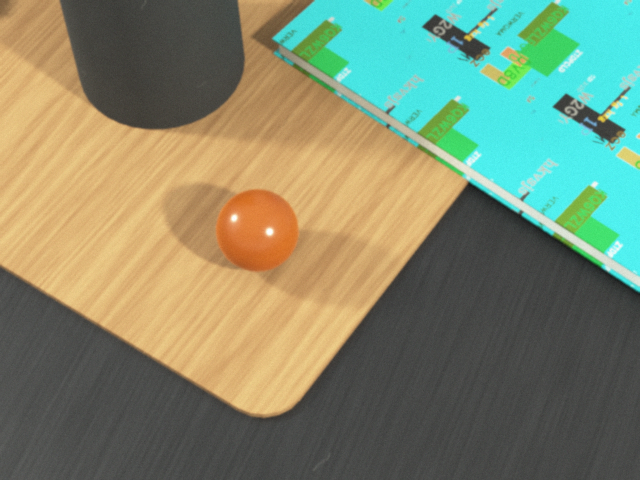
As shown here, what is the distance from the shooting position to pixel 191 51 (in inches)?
24.44

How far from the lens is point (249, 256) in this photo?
0.593m

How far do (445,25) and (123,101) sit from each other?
0.135 metres

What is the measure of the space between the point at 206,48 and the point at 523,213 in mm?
137

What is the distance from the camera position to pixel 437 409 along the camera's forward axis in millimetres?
580

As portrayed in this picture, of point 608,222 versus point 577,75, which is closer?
point 608,222

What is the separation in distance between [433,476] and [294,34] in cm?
20.0

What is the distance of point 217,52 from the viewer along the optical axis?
2.077 feet

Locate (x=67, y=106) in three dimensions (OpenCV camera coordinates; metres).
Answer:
(-0.103, -0.054, 0.661)

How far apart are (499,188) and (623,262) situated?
2.26 inches

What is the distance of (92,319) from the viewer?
0.604 meters

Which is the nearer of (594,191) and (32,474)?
(32,474)

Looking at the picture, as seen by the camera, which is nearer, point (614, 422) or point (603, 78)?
point (614, 422)

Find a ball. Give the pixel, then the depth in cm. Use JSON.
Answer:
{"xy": [257, 230], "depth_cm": 58.9}

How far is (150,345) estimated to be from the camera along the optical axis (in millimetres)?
597

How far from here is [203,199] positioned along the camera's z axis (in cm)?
63.3

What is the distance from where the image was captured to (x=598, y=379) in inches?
23.01

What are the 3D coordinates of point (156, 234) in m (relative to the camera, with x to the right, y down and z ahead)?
(-0.063, -0.002, 0.624)
